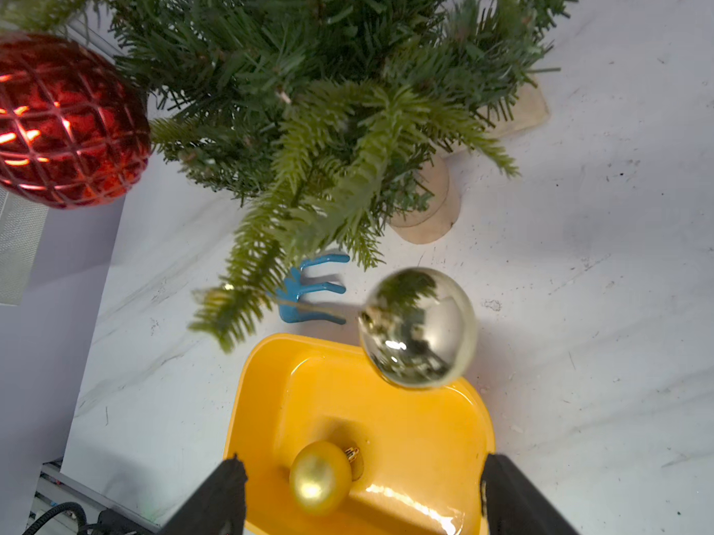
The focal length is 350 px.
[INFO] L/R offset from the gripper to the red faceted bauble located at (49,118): 4 inches left
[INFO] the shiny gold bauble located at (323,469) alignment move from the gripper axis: 1 inch left, 8 inches down
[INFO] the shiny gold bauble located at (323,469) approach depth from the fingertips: 6 inches
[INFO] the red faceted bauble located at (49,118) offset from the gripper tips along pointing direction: 3 inches
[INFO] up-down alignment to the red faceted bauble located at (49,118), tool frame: 3 inches up
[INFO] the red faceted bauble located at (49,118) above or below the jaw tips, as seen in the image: above
